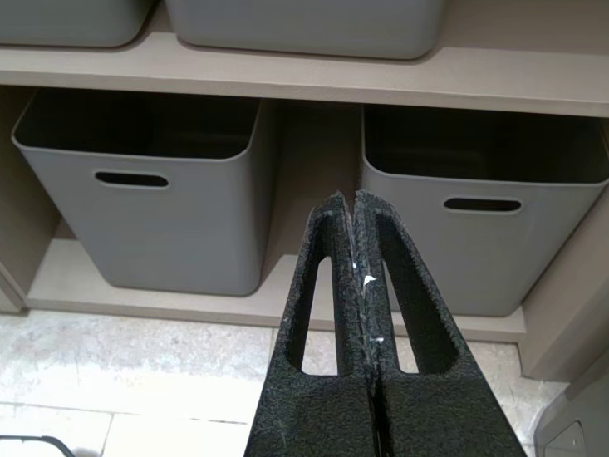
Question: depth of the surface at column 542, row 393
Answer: About 75.2 centimetres.

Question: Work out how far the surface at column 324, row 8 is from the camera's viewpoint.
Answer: About 42.7 centimetres.

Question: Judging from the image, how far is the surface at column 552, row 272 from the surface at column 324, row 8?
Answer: About 47.0 centimetres.

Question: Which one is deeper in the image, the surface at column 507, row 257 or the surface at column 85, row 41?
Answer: The surface at column 507, row 257.

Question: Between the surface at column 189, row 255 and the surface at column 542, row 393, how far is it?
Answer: About 53.0 centimetres.

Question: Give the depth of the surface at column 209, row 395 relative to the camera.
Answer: About 74.5 centimetres.

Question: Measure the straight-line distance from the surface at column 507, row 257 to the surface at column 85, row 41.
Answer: About 51.7 centimetres.

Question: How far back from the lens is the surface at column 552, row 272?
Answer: About 69.5 centimetres.

